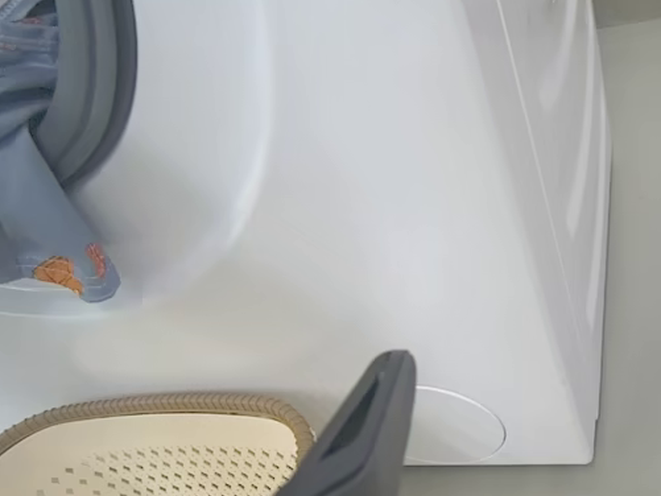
How far off is the surface at (606, 385) from whoever took this picture? -> 45.6 cm.
What's the depth to the surface at (454, 58)? -> 23.9 cm.
Find the depth of the surface at (40, 362). -> 50.7 cm.
What depth does the camera see the surface at (164, 46) at? -> 30.6 cm.
Is the surface at (135, 58) nearer to the camera than the surface at (620, 264), or the other way round? -> The surface at (135, 58).
I want to know how far the surface at (335, 205) is from the camera. -> 31.2 cm.
